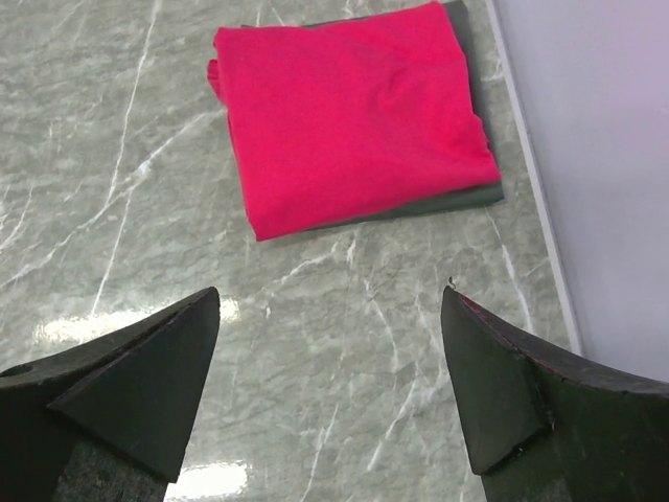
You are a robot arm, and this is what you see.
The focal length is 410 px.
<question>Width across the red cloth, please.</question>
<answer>8.3 inches</answer>
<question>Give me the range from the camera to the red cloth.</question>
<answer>13.6 inches</answer>
